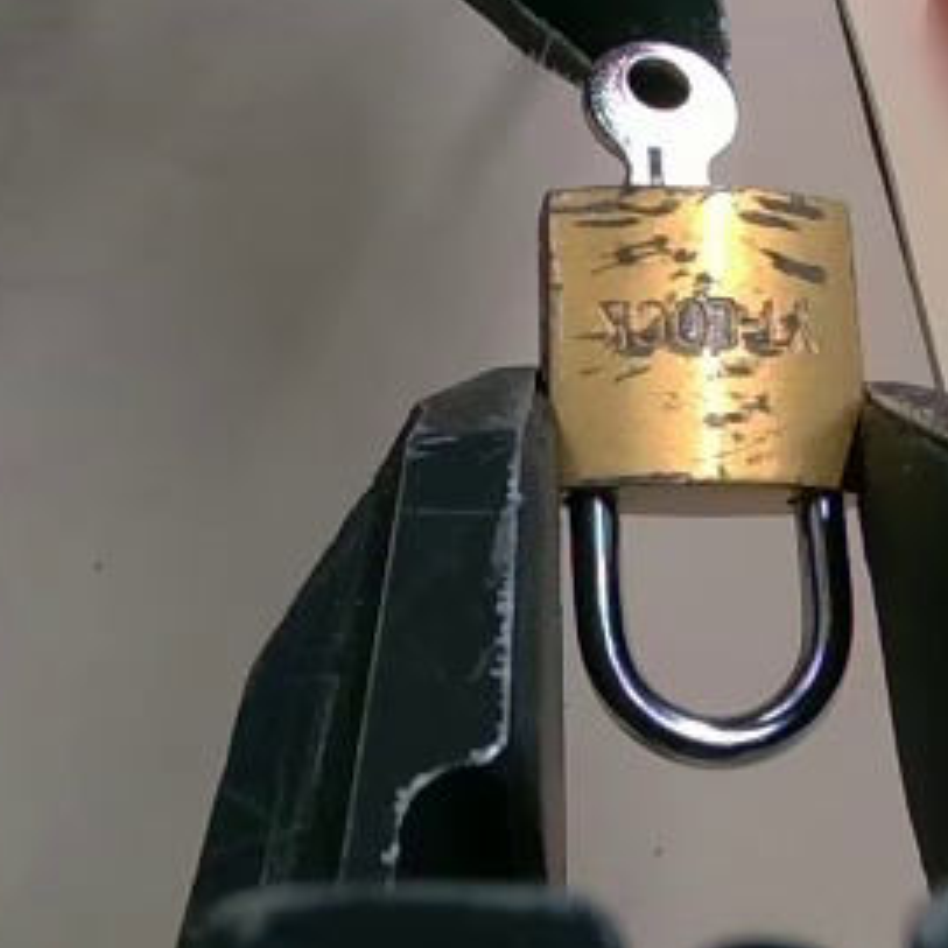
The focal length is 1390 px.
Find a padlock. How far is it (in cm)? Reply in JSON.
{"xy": [701, 316], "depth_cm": 10.7}
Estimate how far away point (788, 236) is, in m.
0.110
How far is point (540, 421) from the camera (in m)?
0.099
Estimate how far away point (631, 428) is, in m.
0.105
